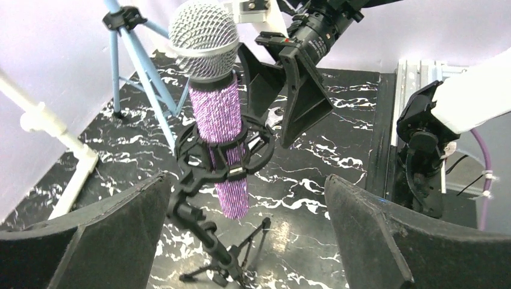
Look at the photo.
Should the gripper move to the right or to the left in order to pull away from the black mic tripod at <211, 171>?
right

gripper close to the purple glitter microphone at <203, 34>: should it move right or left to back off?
right

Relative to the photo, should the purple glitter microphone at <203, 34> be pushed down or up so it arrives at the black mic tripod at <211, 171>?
down

